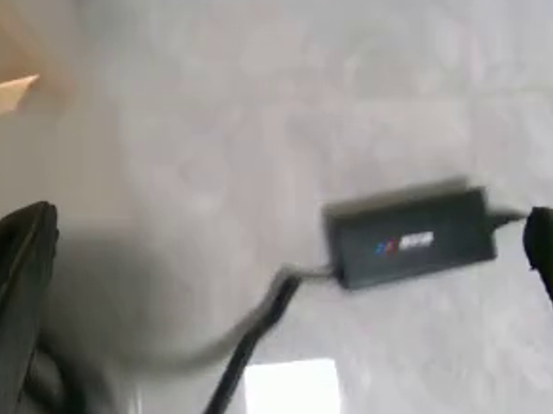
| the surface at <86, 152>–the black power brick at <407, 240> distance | 16.0 in |
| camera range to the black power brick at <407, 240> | 30.1 in |
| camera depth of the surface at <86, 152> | 30.1 in |
